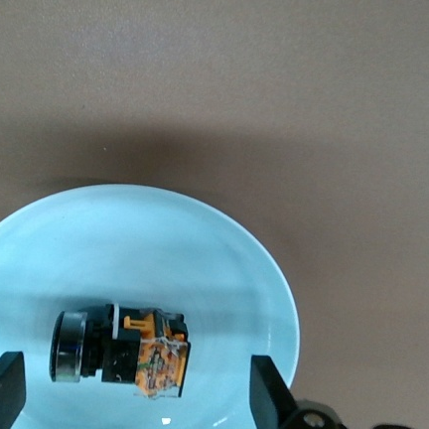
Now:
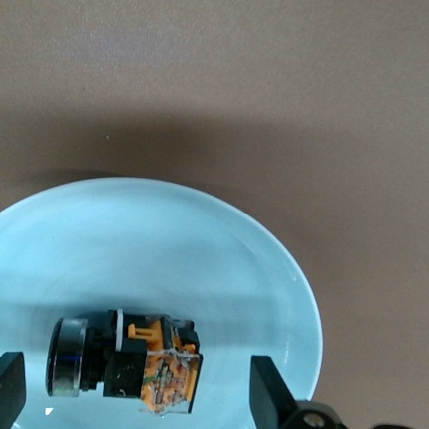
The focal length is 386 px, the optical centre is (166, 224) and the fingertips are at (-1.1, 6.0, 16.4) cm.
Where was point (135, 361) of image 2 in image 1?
[130, 348]
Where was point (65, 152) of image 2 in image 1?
[66, 162]
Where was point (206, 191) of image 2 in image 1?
[193, 196]
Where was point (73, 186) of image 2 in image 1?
[74, 192]
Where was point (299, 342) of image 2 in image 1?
[279, 331]
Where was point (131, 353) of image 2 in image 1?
[126, 341]
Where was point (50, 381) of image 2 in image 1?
[53, 368]
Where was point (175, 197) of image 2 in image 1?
[165, 202]
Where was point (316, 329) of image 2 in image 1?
[294, 319]
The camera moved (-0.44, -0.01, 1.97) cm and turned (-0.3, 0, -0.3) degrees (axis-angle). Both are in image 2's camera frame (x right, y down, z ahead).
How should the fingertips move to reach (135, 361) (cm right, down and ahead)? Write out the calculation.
In image 1: (130, 348)
Lens distortion: small
Corrected for the turn = (130, 348) rotated by (0.3, 0, 0.3) degrees = (129, 346)
Disparity in y = 346 − 361 = -15 px
Pixels from centre = 346 − 224 = 122 px
Depth = (focal length × move down − pixels from centre × move ahead) ÷ disparity = (386 × (-0.01) − 122 × 1.97) ÷ (-15) = (-3.86 − 240.34) ÷ (-15) = -244.2 ÷ (-15) = 16.3 cm
Right of the camera = (x − centre x) × depth ÷ focal length = (135 − 166) × 16.3 ÷ 386 = -1.3 cm
Down from the camera = (y − centre y) × depth ÷ focal length = (361 − 224) × 16.3 ÷ 386 = 5.8 cm
Offset = (right, down, depth) − fingertips = (-1.3, 5.8, 16.3) − (-1.1, 6.0, 16.4) = (-0.2, -0.2, -0.1) cm
Between the fingers? yes
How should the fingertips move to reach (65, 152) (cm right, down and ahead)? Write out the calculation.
In image 1: (66, 162)
Lens distortion: small
Corrected for the turn = (66, 162) rotated by (0.3, 0, 0.3) degrees = (66, 159)
Disparity in y = 159 − 152 = 7 px, too small to triangulate
Estimated depth ≈ 16.6 cm
Right of the camera = (x − centre x) × depth ÷ focal length = (65 − 166) × 16.6 ÷ 386 = -4.3 cm
Down from the camera = (y − centre y) × depth ÷ focal length = (152 − 224) × 16.6 ÷ 386 = -3.1 cm
Offset = (right, down, depth) − fingertips = (-4.3, -3.1, 16.6) − (-1.1, 6.0, 16.4) = (-3.2, -9.1, 0.2) cm
Between the fingers? no
